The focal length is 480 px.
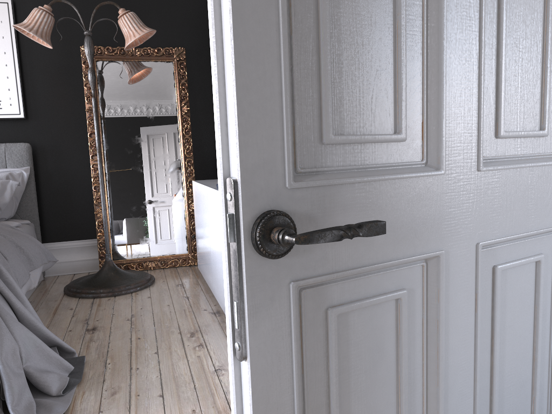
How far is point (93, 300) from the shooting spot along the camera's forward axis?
384 centimetres

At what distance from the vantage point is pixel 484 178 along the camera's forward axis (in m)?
1.04

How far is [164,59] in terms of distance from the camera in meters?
4.74

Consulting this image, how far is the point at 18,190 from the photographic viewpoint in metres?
4.34

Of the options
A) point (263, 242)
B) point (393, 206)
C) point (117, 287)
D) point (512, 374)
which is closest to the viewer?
point (263, 242)

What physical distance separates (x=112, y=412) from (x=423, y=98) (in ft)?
6.28

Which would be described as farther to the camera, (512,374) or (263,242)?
(512,374)

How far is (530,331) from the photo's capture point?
4.05 feet

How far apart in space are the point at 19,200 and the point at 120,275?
121cm

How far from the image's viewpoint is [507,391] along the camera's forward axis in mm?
1204

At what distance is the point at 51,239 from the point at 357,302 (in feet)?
14.6

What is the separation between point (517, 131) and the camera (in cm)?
111

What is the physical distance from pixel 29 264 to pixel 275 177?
10.8 feet

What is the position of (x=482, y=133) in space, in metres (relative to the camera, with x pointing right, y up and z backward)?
(0.44, 0.18, -1.02)

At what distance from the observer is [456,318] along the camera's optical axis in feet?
3.40

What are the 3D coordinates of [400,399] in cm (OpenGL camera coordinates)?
(26, -38, -99)

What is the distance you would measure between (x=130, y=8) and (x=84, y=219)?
6.90 feet

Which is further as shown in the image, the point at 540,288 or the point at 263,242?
the point at 540,288

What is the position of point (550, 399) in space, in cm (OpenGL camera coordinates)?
(75, -50, -131)

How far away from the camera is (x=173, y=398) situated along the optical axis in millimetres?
2230

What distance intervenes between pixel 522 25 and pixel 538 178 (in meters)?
0.36

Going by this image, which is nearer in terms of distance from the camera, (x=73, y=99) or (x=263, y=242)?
(x=263, y=242)

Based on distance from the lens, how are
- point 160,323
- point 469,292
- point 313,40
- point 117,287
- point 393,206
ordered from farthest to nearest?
point 117,287
point 160,323
point 469,292
point 393,206
point 313,40
